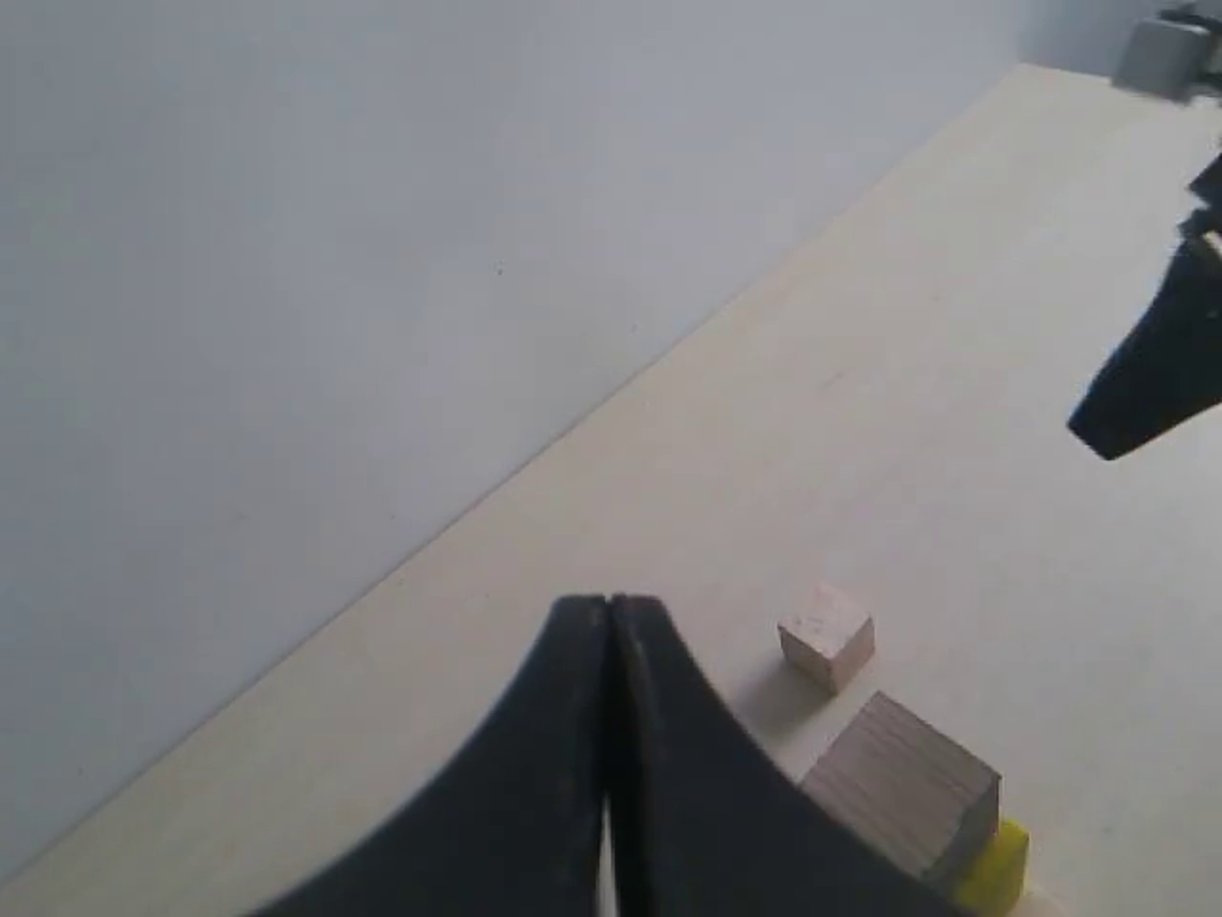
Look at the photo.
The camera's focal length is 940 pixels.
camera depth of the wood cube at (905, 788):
32.8 centimetres
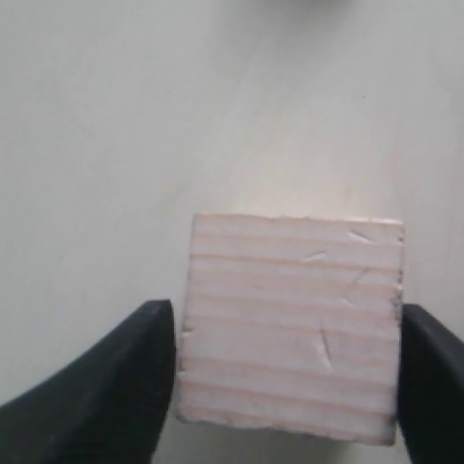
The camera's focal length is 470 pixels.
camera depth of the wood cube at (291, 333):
10.7 centimetres
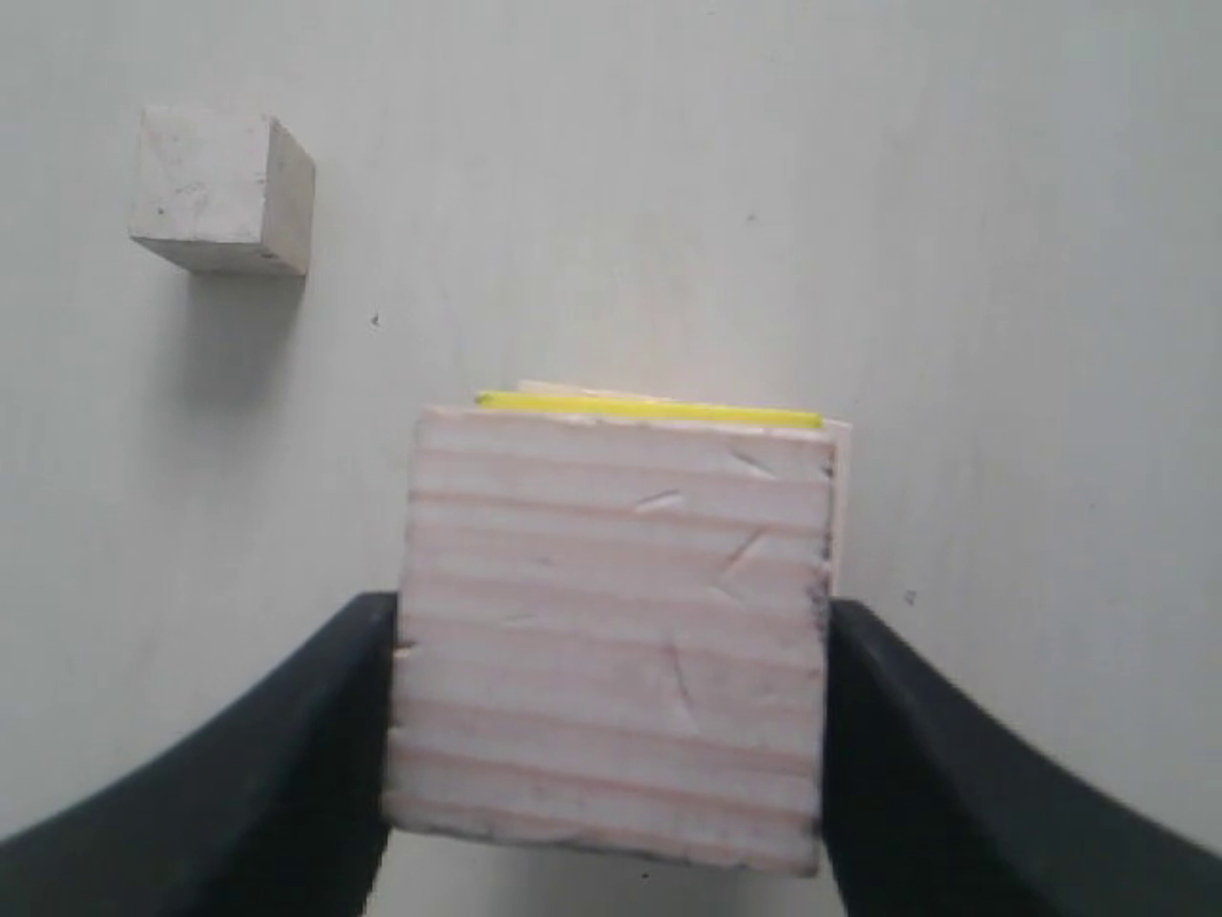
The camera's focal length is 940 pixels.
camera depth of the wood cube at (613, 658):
11.0 centimetres
